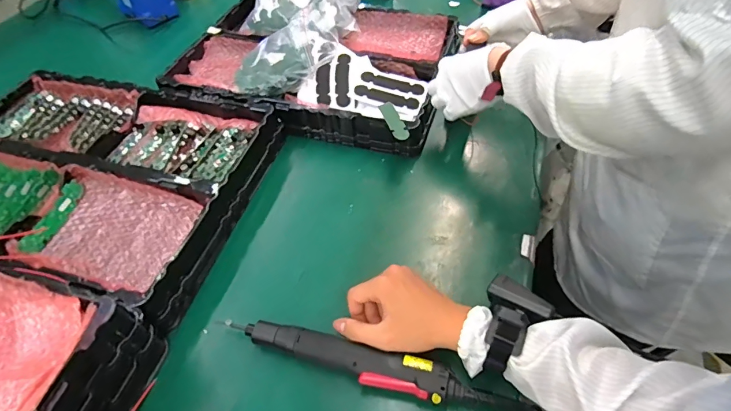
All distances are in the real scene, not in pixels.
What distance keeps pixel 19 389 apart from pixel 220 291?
0.673 ft

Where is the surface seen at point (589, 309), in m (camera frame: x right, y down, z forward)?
(0.379, 0.175, 0.705)

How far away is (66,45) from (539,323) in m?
1.100

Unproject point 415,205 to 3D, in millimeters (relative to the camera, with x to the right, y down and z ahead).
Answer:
(71, -1, 593)

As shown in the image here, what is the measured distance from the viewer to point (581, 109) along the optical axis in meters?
0.407

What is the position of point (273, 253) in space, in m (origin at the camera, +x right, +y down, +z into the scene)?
(-0.123, 0.064, 0.568)

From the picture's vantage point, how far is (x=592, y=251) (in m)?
0.635

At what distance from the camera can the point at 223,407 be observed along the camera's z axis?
444 mm

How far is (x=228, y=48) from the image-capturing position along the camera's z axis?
80.8cm

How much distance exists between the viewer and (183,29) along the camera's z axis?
0.952 meters

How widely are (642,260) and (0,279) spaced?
0.731 m

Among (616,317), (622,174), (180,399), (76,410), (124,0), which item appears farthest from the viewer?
(124,0)

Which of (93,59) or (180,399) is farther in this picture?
(93,59)

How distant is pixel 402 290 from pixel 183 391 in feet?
0.849

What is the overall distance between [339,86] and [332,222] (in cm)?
23.8

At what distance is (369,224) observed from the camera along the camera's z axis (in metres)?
0.586

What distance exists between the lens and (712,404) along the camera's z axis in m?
0.292

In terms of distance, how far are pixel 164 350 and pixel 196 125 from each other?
33.8 cm

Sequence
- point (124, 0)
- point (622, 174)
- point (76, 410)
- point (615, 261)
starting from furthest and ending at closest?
point (124, 0)
point (615, 261)
point (622, 174)
point (76, 410)

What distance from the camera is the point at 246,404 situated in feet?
1.455

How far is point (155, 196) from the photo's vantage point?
58.3 cm

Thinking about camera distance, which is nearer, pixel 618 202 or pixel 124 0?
pixel 618 202

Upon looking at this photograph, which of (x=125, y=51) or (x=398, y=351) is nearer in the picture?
(x=398, y=351)
